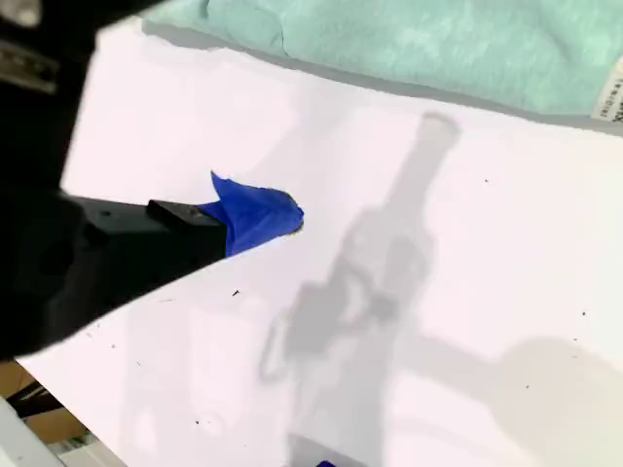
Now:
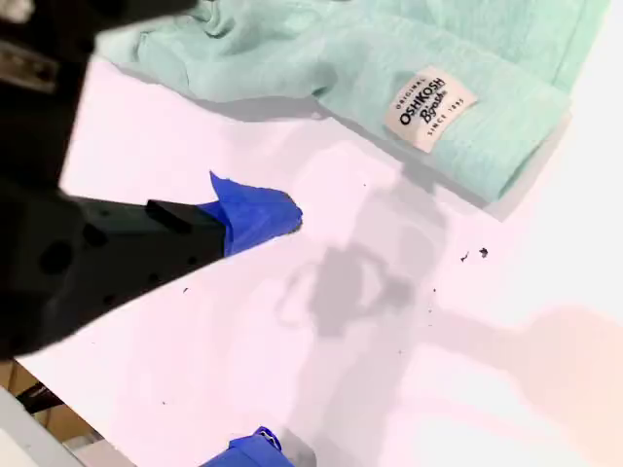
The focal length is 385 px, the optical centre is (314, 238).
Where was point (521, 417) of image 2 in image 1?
out of view
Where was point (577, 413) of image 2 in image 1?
out of view
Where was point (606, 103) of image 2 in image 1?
out of view
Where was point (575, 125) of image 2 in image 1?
out of view
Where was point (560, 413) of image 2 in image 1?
out of view
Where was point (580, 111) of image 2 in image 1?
out of view
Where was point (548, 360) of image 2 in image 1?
out of view
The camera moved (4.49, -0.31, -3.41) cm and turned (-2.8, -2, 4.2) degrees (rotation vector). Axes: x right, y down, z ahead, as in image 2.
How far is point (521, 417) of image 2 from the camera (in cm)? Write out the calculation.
Same point in image 1: out of view, so can't triangulate
Depth by eye ≈ 13.2 cm
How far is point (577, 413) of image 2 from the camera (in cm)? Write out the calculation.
Same point in image 1: out of view, so can't triangulate
Depth by eye ≈ 12.2 cm
